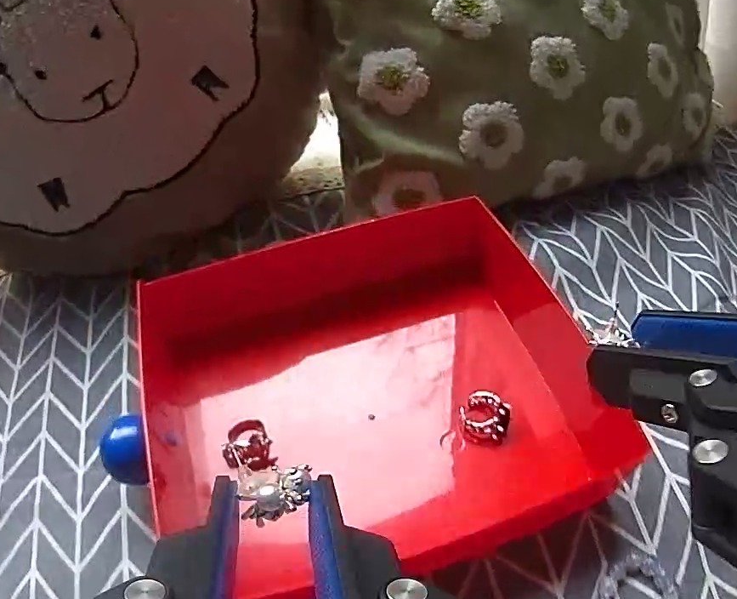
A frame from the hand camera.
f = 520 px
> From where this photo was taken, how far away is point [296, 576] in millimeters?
210 mm
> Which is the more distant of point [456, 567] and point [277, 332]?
point [277, 332]
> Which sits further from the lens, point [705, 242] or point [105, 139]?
point [705, 242]
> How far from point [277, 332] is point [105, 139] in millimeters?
162 mm
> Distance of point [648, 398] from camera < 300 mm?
yes
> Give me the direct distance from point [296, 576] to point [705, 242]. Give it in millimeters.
369 mm
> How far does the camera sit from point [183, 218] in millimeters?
346 mm
